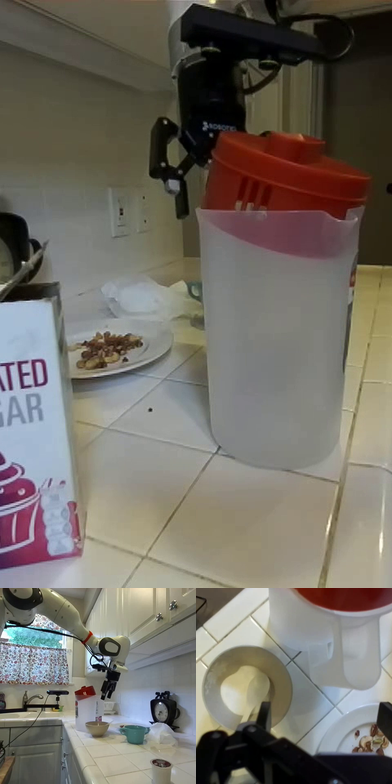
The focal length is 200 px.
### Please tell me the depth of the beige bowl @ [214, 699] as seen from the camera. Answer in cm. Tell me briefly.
Looking through the camera, the beige bowl @ [214, 699] is about 28.7 cm away.

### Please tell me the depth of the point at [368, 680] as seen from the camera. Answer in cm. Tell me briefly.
Looking through the camera, the point at [368, 680] is about 14.8 cm away.

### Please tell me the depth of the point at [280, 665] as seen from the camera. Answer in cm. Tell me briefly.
Looking through the camera, the point at [280, 665] is about 28.6 cm away.

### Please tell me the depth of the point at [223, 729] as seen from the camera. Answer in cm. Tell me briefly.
Looking through the camera, the point at [223, 729] is about 32.8 cm away.

